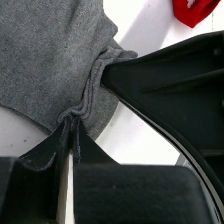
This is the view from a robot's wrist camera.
In the approach direction, what's the distance between the fingertips and the grey sock at (19, 40)? I need it in millimeters.
23

Is the grey sock at (19, 40) within 32 mm of the gripper's line of approach? True or false?
false

